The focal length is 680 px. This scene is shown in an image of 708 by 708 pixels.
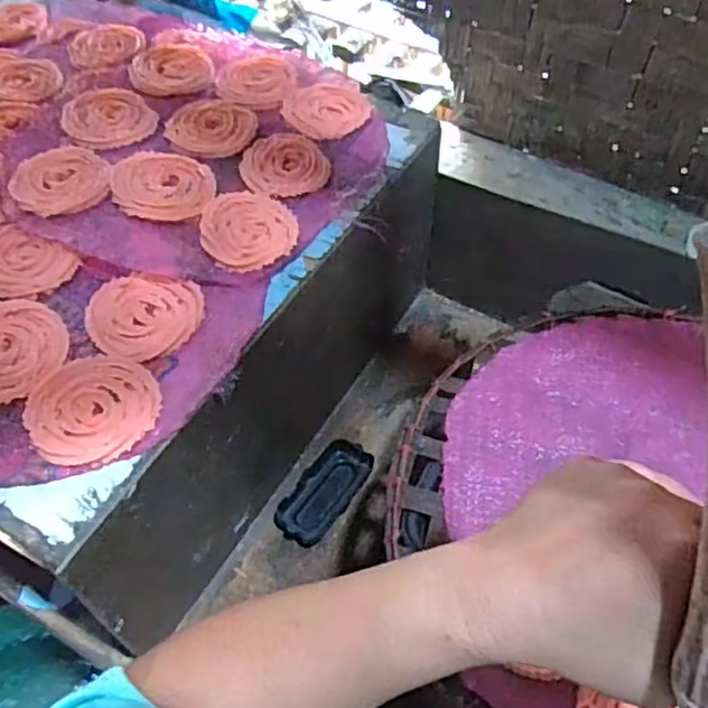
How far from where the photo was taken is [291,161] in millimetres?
621

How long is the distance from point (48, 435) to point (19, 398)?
0.039m

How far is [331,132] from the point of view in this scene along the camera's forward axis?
65.1 centimetres

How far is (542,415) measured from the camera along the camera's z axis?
50.1cm

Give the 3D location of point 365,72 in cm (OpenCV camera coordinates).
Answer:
(1.7, -40.8, 98.0)

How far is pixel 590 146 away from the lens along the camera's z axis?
0.817 metres

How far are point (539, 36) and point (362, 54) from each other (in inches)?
12.39

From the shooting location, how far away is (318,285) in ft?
1.836

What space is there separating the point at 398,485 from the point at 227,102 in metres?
0.418

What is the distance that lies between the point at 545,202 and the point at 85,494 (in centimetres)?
60.6

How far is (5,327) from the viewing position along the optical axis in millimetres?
494

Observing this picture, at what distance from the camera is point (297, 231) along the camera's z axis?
571mm

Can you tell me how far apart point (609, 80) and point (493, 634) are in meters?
0.682

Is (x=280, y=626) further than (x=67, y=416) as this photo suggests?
No

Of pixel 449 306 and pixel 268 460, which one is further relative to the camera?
pixel 449 306

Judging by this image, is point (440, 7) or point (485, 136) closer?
point (440, 7)

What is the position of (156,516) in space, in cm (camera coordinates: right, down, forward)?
(-14.0, 11.5, 47.8)

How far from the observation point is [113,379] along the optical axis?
0.473m

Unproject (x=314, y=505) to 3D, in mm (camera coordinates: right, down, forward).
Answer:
(-39, 150, 669)

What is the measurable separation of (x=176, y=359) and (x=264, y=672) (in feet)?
0.869

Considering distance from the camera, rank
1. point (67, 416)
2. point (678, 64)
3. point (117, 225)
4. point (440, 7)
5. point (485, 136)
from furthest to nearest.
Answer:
point (485, 136) → point (440, 7) → point (678, 64) → point (117, 225) → point (67, 416)

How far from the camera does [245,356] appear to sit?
1.658 ft

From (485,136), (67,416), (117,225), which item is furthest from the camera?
(485,136)
